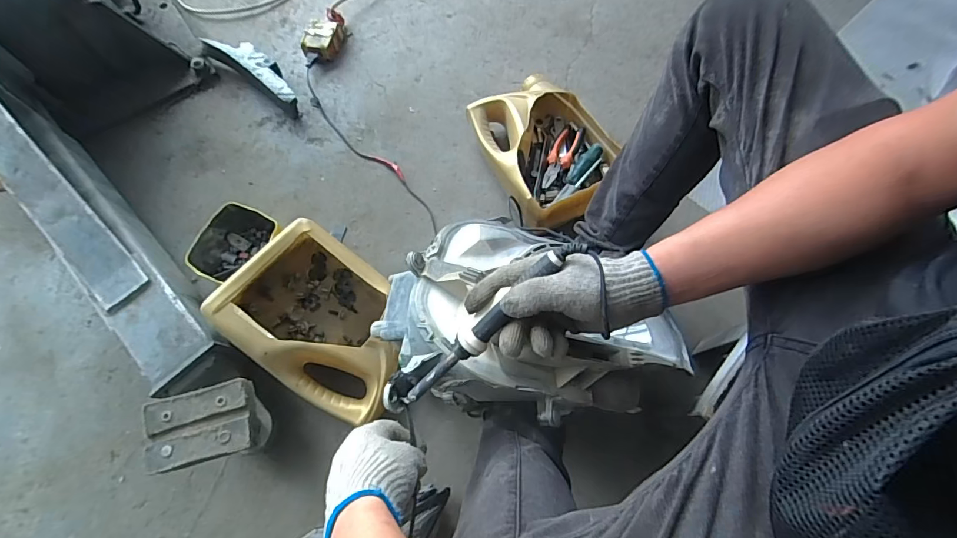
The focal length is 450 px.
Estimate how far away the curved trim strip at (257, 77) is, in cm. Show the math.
Edges: (199, 39), (298, 110)
Real size: about 25.9 cm
Apparent size = sqrt((298 - 199)^2 + (110 - 39)^2) = 122 px
Distance from the camera = focal length * real size / apparent size = 450 * 25.9 / 122 = 95.5 cm
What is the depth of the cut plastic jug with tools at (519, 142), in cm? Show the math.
Edges: (500, 94), (576, 219)
Real size: about 27.4 cm
Apparent size = sqrt((576 - 500)^2 + (219 - 94)^2) = 146 px
Distance from the camera = focal length * real size / apparent size = 450 * 27.4 / 146 = 84.5 cm
